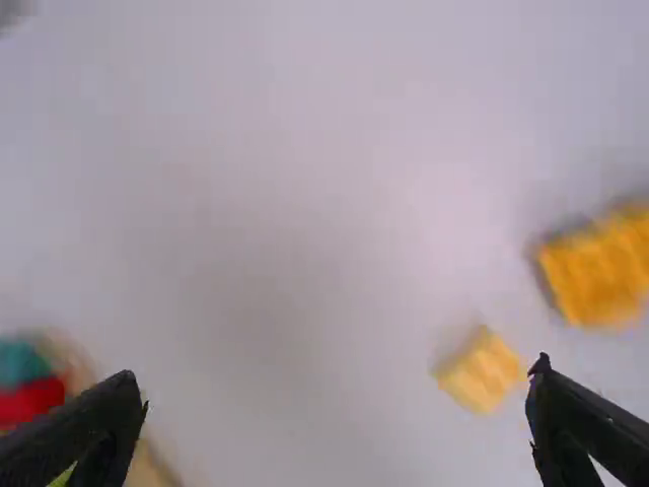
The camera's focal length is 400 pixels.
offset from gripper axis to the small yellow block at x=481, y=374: 0.099 m to the right and 0.121 m down
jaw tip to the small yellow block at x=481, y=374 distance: 0.203 m
